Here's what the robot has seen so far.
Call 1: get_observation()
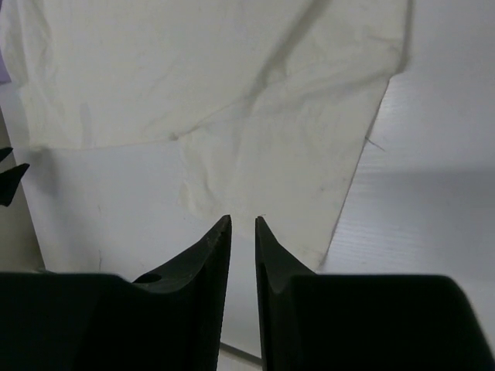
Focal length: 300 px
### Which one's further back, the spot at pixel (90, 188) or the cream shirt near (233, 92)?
The spot at pixel (90, 188).

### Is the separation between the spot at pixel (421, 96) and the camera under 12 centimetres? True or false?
False.

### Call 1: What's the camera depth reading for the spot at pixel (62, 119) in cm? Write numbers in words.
Forty-nine centimetres.

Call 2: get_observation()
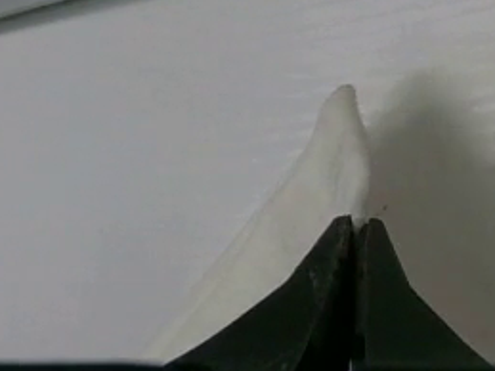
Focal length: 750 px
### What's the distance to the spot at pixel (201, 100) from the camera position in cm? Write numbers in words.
Twenty-one centimetres.

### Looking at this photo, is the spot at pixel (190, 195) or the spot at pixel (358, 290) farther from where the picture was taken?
The spot at pixel (190, 195).

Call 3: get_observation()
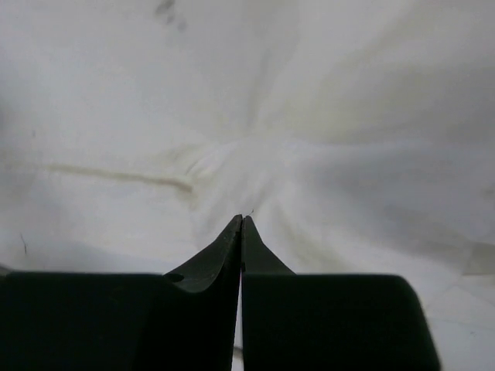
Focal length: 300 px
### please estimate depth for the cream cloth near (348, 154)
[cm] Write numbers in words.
Eighteen centimetres.

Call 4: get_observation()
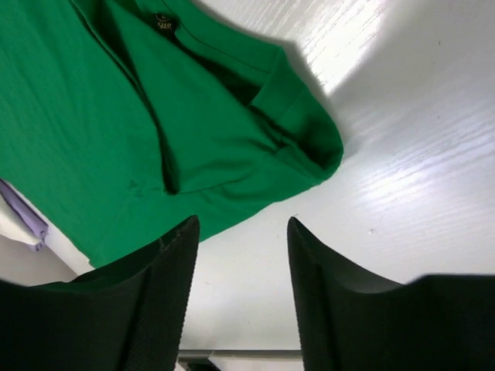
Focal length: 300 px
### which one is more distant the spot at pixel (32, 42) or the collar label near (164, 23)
The spot at pixel (32, 42).

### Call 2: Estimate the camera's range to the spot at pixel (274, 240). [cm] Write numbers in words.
Nineteen centimetres.

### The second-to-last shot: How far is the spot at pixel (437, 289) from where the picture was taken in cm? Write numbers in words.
Twenty-one centimetres.

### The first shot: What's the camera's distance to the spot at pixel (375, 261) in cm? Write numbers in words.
Twenty-five centimetres.

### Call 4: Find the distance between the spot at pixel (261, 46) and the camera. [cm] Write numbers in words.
Seventeen centimetres.

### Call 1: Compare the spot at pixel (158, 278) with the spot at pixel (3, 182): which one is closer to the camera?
The spot at pixel (158, 278).

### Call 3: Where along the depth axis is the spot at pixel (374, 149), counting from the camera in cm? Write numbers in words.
Seventeen centimetres.

